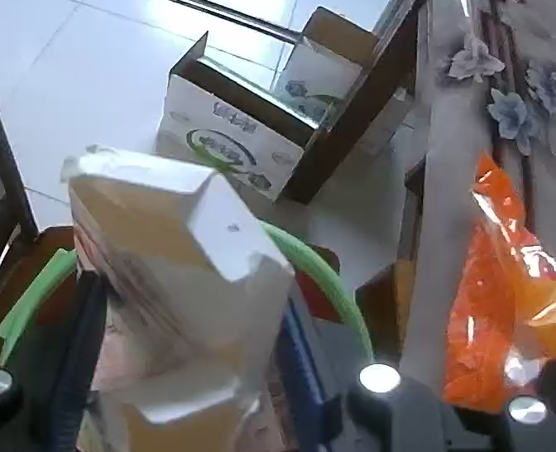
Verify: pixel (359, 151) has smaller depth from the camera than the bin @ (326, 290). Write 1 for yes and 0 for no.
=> 0
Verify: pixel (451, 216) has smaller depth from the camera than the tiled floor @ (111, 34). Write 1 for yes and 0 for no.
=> 1
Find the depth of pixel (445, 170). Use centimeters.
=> About 35.9cm from the camera.
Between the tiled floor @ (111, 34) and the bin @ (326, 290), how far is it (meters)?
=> Roughly 1.146m.
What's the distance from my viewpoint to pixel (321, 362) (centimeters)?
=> 9.1cm.
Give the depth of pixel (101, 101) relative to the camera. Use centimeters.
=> Close to 113.7cm.
